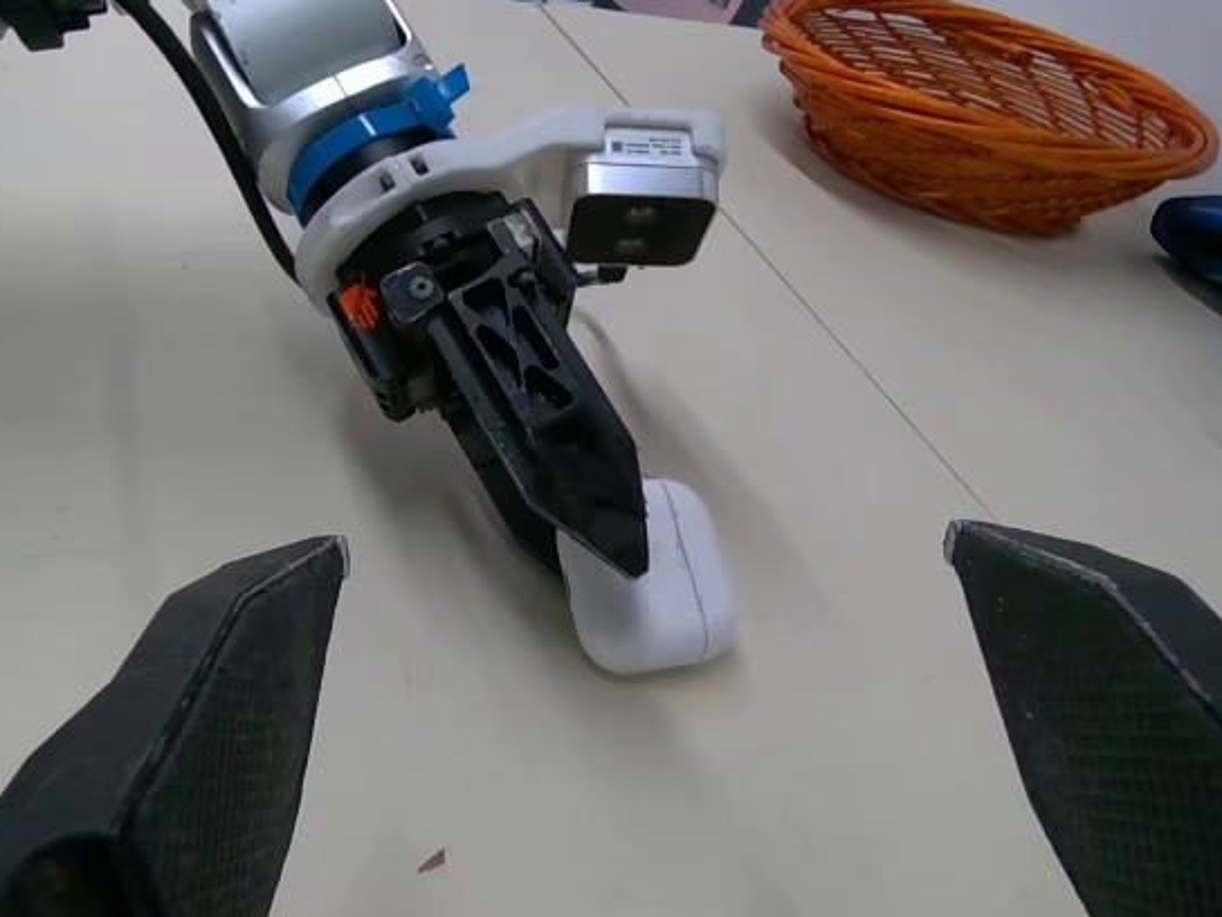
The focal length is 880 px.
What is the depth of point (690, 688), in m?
0.229
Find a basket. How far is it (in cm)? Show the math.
Pixel: (969, 113)
Edges: (765, 46), (1168, 180)
Apparent size = sqrt((1168 - 765)^2 + (180 - 46)^2) = 425 px
Actual size ≈ 22.6 cm
Distance from the camera = focal length * actual size / apparent size = 880 * 22.6 / 425 = 46.8 cm
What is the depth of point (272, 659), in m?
0.081
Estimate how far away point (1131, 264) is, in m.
0.519
